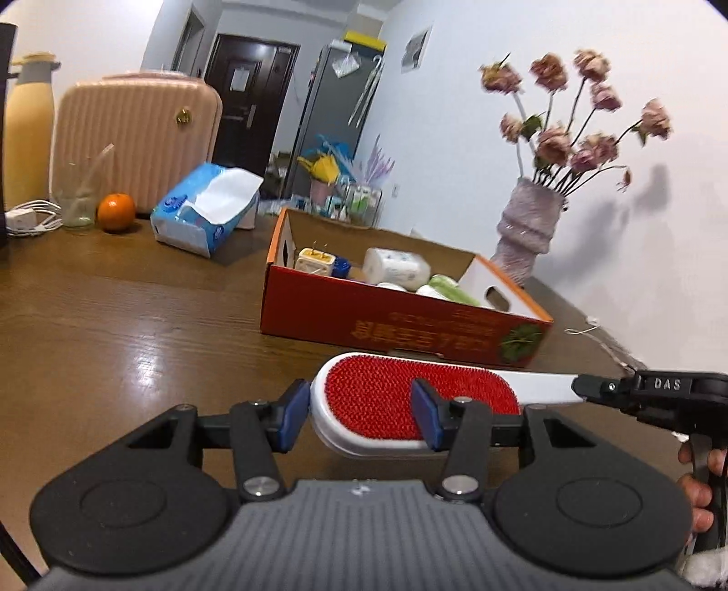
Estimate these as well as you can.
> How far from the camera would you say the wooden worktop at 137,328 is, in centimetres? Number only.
25.7
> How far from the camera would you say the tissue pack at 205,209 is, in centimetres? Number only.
39.8
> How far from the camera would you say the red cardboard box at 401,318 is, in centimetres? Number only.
32.1
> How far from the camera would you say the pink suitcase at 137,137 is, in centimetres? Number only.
40.3
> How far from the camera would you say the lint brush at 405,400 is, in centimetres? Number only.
14.0
